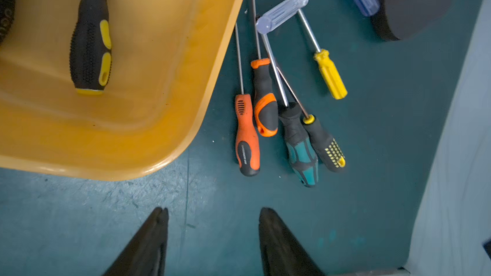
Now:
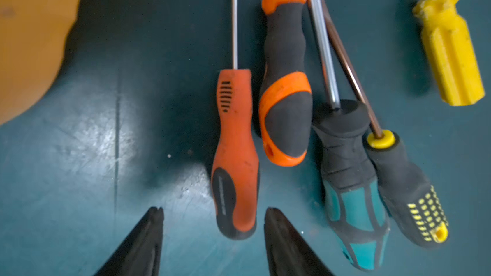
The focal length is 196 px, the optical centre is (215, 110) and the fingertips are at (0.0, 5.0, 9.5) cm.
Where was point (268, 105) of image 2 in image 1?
[259, 109]
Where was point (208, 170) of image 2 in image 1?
[234, 145]
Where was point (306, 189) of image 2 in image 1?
[279, 152]
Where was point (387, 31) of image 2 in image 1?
[304, 69]
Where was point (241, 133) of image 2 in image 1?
[249, 123]
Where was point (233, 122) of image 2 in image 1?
[246, 118]
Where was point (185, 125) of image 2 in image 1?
[219, 124]
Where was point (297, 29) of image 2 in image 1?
[267, 75]
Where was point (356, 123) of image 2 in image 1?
[296, 111]
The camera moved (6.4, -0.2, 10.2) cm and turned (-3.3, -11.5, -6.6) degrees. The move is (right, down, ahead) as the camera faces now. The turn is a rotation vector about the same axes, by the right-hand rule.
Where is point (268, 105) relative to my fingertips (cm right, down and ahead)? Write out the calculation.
Same point in image 1: (259, 109)
Lens distortion: small
Without the rotation = (259, 109) rotated by (3.3, 11.5, 6.6) degrees = (303, 105)
Parallax in x = 303 - 268 = 35 px
Pixels from centre = 303 - 215 = 88 px
Depth = (focal length × move right - pixels from centre × move ahead) / parallax = (196 × 6.4 - 88 × 10.2) / 35 = (1254.4 - 897.6) / 35 = 356.8 / 35 = 10.2 cm
Right of the camera = (x - centre x) × depth / focal length = (268 - 215) × 10.2 / 196 = 2.8 cm
Down from the camera = (y - centre y) × depth / focal length = (105 - 110) × 10.2 / 196 = -0.3 cm
From the fingertips = (right, down, depth) - fingertips = (2.8, -0.3, 10.2) - (0.0, 5.0, 9.5) = (2.8, -5.3, 0.7) cm
Is that point where the fingertips would close? no
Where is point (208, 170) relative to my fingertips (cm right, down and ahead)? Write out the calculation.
Same point in image 1: (234, 145)
Lens distortion: small
Without the rotation = (234, 145) rotated by (3.3, 11.5, 6.6) degrees = (271, 139)
Parallax in x = 271 - 208 = 63 px
Pixels from centre = 271 - 215 = 56 px
Depth = (focal length × move right - pixels from centre × move ahead) / parallax = (196 × 6.4 - 56 × 10.2) / 63 = (1254.4 - 571.2) / 63 = 683.2 / 63 = 10.8 cm
Right of the camera ≈ -0.3 cm
Down from the camera ≈ 3.1 cm
From the fingertips = (right, down, depth) - fingertips = (-0.3, 3.1, 10.8) - (0.0, 5.0, 9.5) = (-0.3, -1.9, 1.3) cm
Is that point where the fingertips would close? no
